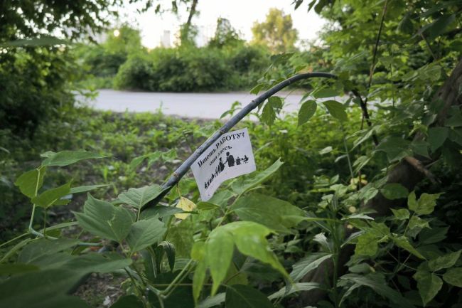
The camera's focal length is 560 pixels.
Does the paper advertisement on branch appear deeper in the image than the large green leaf at (224, 250)?
A: No
B: Yes
B
What's the camera depth reading for the green leaf at (267, 211)?
A: 101.7 cm
B: 60.5 cm
C: 171.0 cm
D: 36.0 cm
B
How far does the camera sit from the spot at pixel (196, 160)?
A: 53.8 cm
B: 79.7 cm
C: 24.6 cm
D: 36.4 cm
B
Looking at this photo, what's the depth of the spot at pixel (453, 124)?
A: 298.9 cm
B: 89.4 cm
C: 48.9 cm
D: 163.5 cm
B
